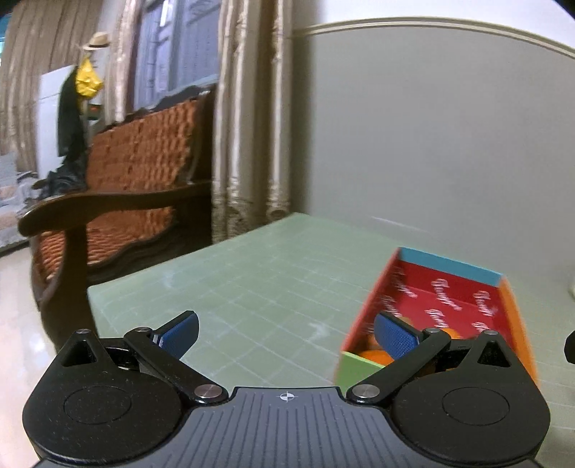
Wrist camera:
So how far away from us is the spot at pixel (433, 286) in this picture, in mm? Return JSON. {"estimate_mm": 328}
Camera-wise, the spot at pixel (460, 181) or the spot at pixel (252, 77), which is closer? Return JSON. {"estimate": "spot at pixel (460, 181)"}
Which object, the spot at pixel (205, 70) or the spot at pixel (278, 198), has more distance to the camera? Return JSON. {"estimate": "spot at pixel (205, 70)"}
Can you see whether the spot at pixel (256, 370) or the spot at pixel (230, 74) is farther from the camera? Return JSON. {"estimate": "spot at pixel (230, 74)"}
